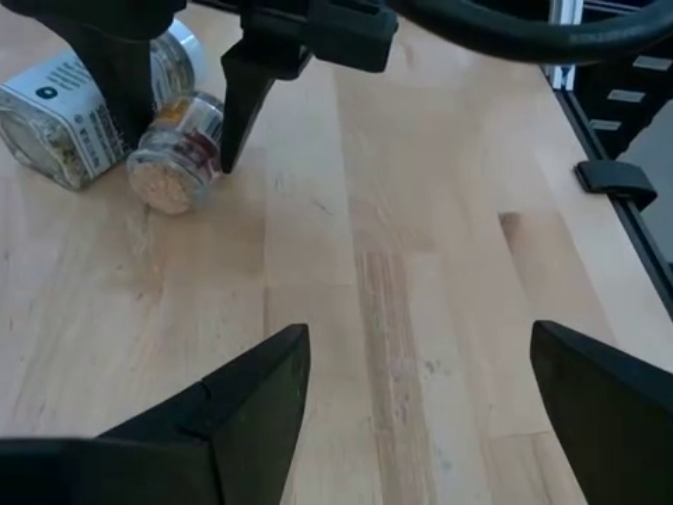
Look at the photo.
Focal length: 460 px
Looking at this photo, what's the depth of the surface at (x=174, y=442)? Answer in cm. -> 5.8 centimetres
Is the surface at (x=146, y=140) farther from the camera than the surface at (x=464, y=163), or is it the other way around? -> the surface at (x=464, y=163)
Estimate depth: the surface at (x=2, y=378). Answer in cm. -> 19.1 centimetres
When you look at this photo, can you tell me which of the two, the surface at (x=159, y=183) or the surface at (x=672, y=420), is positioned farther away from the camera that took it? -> the surface at (x=159, y=183)
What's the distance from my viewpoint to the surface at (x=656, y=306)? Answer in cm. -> 25.1 centimetres
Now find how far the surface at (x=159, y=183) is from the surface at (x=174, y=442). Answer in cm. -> 19.5 centimetres
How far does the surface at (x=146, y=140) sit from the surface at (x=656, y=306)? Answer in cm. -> 29.4 centimetres
